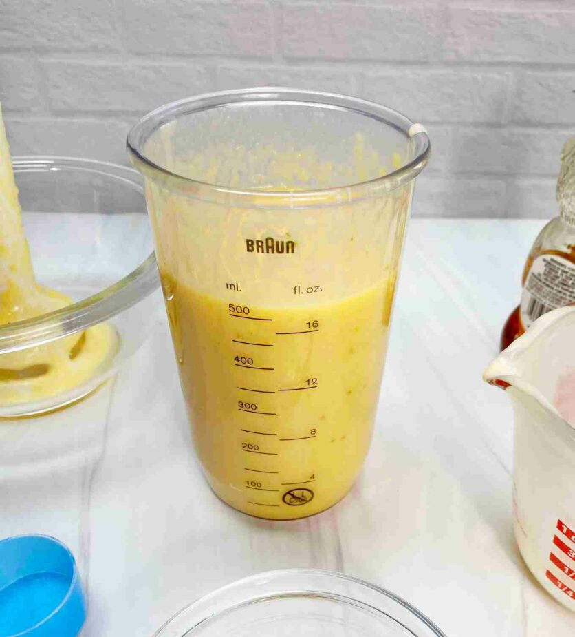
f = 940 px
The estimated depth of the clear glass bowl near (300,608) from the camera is 35.1 cm.
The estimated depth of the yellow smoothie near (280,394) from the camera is 33.5 cm.
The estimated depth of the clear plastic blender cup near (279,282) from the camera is 31.5 cm.
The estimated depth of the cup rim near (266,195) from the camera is 29.4 cm.
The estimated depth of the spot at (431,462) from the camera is 41.5 cm.
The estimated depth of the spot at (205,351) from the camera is 33.6 cm.
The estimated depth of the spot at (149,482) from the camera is 40.3 cm.
